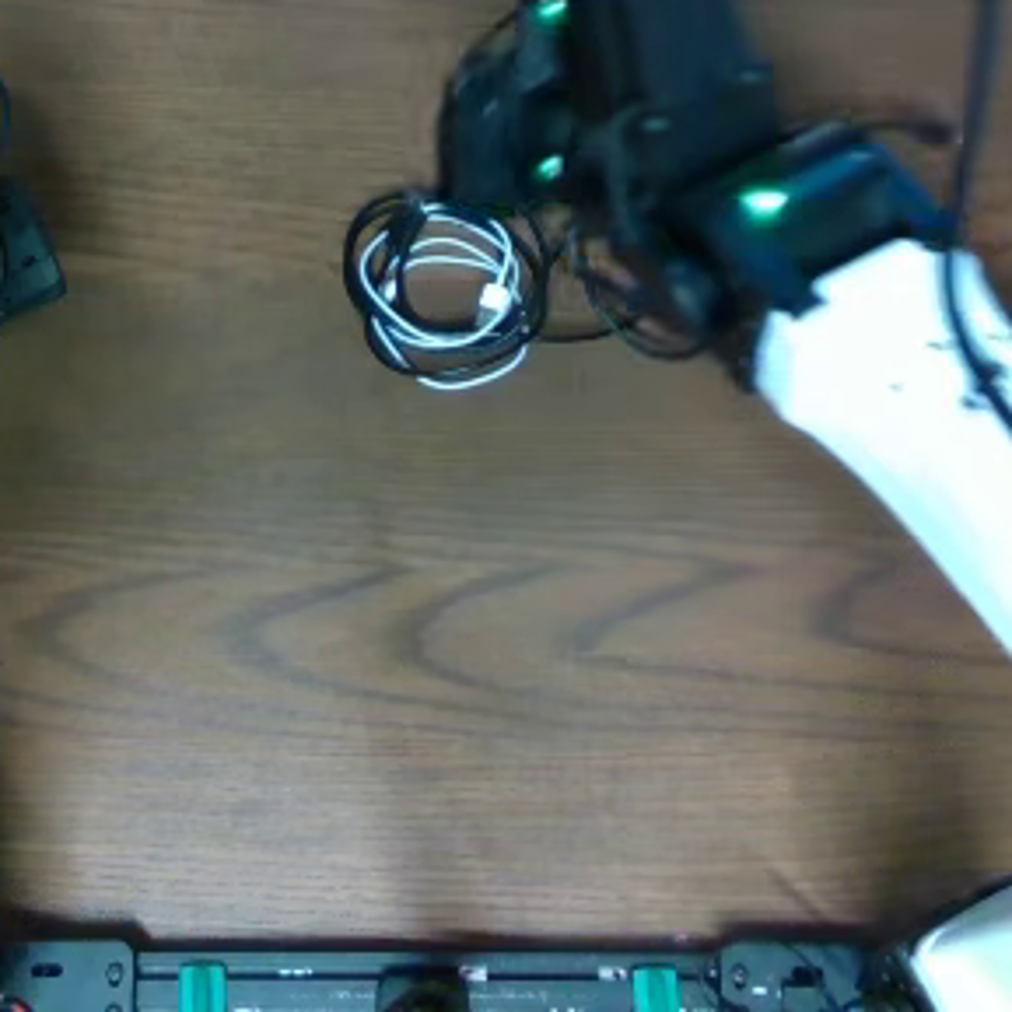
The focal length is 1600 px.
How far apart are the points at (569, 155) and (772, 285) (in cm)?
14.8
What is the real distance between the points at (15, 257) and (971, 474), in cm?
50.2
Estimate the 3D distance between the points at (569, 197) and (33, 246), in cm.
30.4
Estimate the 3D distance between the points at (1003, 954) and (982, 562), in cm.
20.9
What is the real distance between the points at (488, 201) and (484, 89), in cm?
4.8
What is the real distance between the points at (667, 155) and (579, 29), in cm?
5.4
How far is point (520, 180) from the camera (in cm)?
67.3
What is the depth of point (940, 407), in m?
0.48
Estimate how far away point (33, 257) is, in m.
0.82
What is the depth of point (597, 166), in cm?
61.0
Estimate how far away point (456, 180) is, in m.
0.67
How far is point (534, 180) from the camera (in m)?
0.66
